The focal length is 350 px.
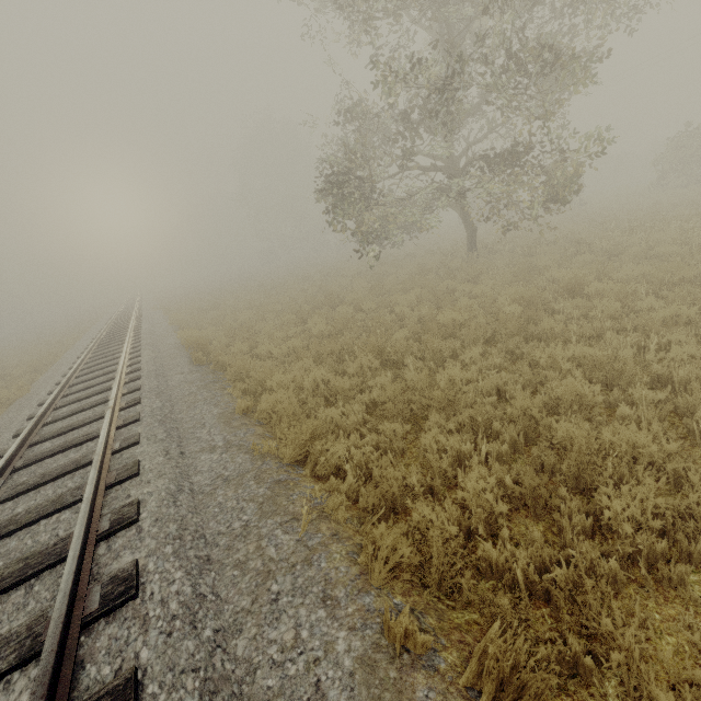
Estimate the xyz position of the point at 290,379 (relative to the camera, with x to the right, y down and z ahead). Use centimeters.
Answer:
(-126, 61, 743)

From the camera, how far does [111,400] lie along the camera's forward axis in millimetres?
7457

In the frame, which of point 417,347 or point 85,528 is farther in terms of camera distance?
point 417,347

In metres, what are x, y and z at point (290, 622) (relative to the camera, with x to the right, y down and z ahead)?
(-0.44, 2.02, 2.61)

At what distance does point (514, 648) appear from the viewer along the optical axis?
7.35 ft

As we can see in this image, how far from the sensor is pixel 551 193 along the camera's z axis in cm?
1165

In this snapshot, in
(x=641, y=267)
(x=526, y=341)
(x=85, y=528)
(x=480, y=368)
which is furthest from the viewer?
(x=641, y=267)

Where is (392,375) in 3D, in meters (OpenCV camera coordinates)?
(0.83, 0.49, 6.93)

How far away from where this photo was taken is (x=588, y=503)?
3551 mm

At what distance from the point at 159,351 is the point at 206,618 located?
39.1 ft

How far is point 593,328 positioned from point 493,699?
249 inches

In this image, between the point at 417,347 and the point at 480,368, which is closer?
the point at 480,368

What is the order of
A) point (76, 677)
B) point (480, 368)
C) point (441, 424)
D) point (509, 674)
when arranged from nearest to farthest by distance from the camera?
1. point (509, 674)
2. point (76, 677)
3. point (441, 424)
4. point (480, 368)

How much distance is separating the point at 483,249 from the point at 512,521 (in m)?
15.1

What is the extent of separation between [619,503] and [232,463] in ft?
14.1

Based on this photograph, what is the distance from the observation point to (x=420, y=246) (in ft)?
79.5

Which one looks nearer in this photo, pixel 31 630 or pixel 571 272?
pixel 31 630

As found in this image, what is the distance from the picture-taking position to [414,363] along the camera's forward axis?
695cm

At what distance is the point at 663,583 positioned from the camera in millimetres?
2701

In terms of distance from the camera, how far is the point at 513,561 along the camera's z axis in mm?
2883

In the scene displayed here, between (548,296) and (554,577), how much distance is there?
23.7 ft
